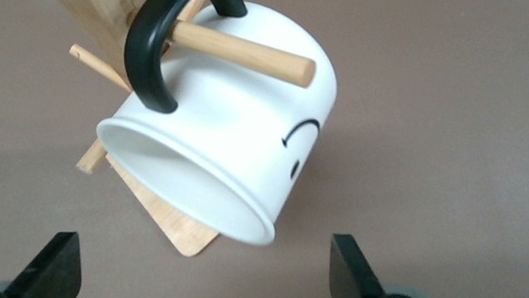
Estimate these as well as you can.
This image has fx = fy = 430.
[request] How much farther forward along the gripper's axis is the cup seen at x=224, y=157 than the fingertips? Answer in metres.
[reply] 0.011 m
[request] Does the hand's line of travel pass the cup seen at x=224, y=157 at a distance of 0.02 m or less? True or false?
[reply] false
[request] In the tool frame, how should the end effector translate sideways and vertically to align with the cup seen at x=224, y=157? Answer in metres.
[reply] 0.007 m right; 0.037 m up
